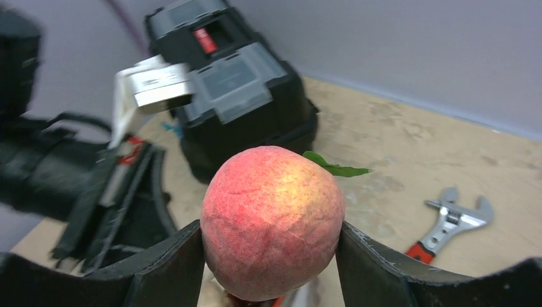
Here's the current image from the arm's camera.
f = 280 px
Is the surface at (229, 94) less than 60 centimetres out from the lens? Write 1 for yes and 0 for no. 1
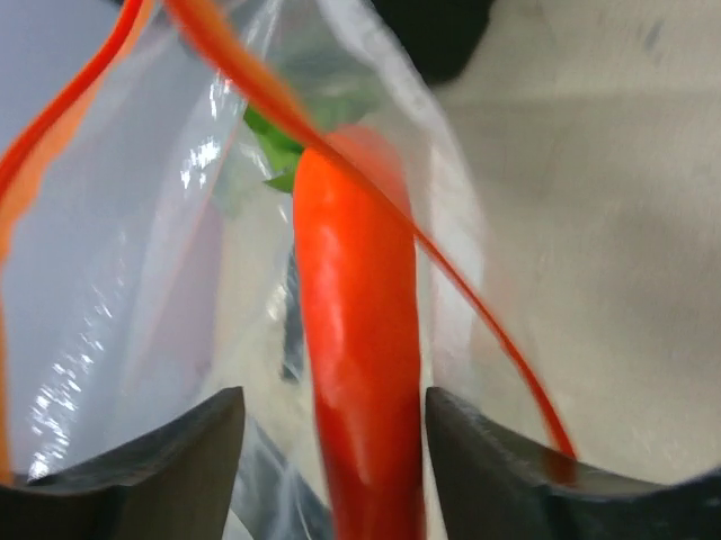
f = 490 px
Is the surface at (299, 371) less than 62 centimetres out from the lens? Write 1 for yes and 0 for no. 1
